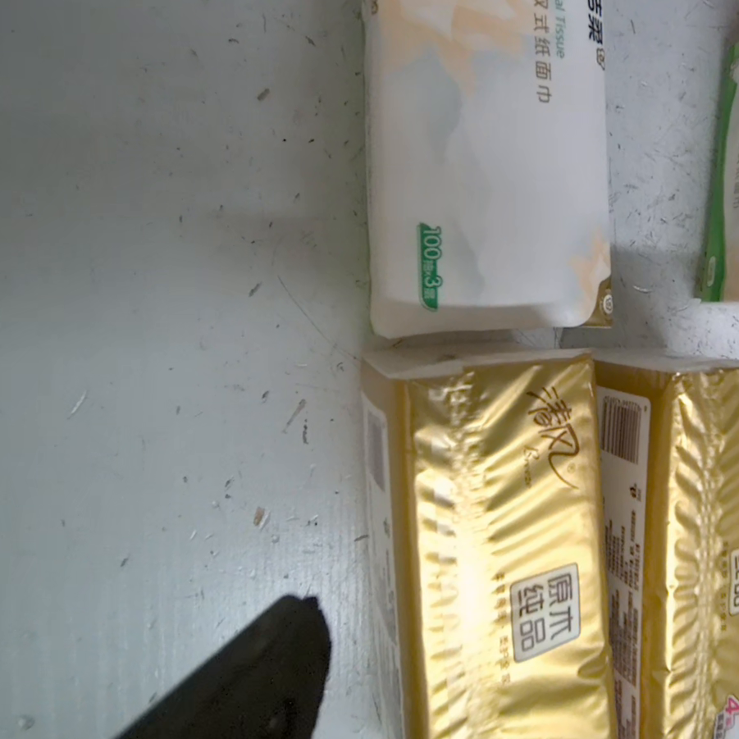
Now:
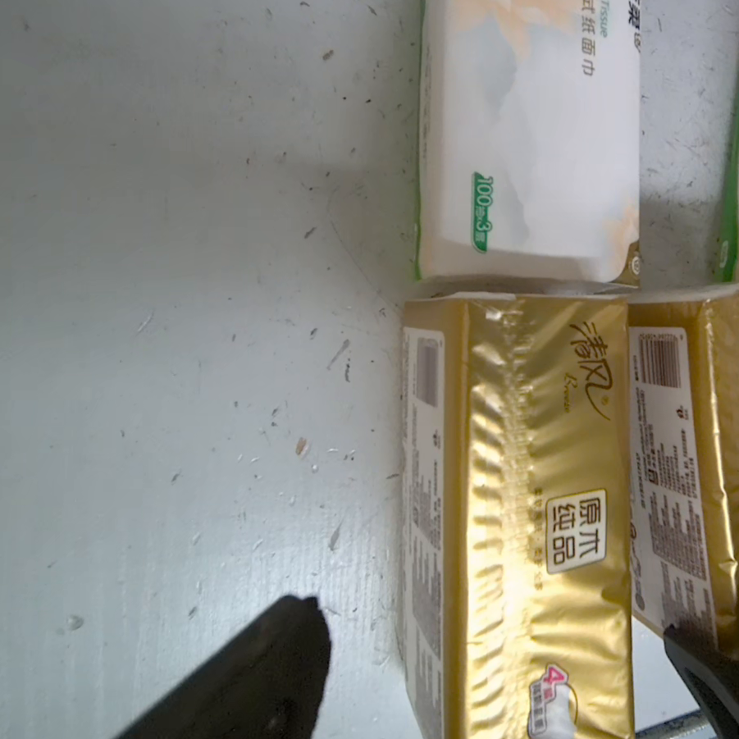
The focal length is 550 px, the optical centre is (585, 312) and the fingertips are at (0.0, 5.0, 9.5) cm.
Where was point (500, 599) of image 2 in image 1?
[464, 693]
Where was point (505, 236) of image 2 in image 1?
[458, 289]
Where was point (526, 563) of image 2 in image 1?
[491, 653]
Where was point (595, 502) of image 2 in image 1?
[565, 579]
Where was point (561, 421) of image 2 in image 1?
[521, 498]
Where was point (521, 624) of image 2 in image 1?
[488, 718]
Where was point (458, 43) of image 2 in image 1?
[395, 81]
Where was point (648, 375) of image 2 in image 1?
[610, 444]
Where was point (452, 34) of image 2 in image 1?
[387, 72]
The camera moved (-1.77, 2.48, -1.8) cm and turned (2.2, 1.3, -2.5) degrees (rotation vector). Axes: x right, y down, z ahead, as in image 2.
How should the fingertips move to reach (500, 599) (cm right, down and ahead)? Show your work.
Match in image 1: (464, 693)
Lens distortion: small
Without the rotation = (464, 693) rotated by (-2.2, -1.3, 2.5) degrees = (430, 721)
Shift in y = 721 - 599 = 122 px
Pixels from centre = 721 - 312 = 409 px
Depth = (focal length * move down - pixels from centre * move ahead) / shift = (550 * 2.48 - 409 * (-1.8)) / 122 = (1364 - (-736.2)) / 122 = 2100.2 / 122 = 17.2 cm
Right of the camera ~ -2.7 cm
Down from the camera ~ 8.4 cm
From the fingertips = (right, down, depth) - fingertips = (-2.7, 8.4, 17.2) - (0.0, 5.0, 9.5) = (-2.7, 3.4, 7.7) cm
If I closed now, would that point be between the fingertips? no
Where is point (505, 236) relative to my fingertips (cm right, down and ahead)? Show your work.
Match in image 1: (458, 289)
Lens distortion: small
Without the rotation = (458, 289) rotated by (-2.2, -1.3, 2.5) degrees = (446, 304)
Shift in y = 304 - 236 = 68 px
Pixels from centre = 304 - 312 = -8 px
Depth = (focal length * move down - pixels from centre * move ahead) / shift = (550 * 2.48 - (-8) * (-1.8)) / 68 = (1364 - 14.4) / 68 = 1349.6 / 68 = 19.8 cm
Right of the camera = (x - centre x) * depth / focal length = (505 - 585) * 19.8 / 550 = -2.9 cm
Down from the camera = (y - centre y) * depth / focal length = (236 - 312) * 19.8 / 550 = -2.7 cm
From the fingertips = (right, down, depth) - fingertips = (-2.9, -2.7, 19.8) - (0.0, 5.0, 9.5) = (-2.9, -7.7, 10.3) cm
If I closed now, would that point be between the fingertips? no
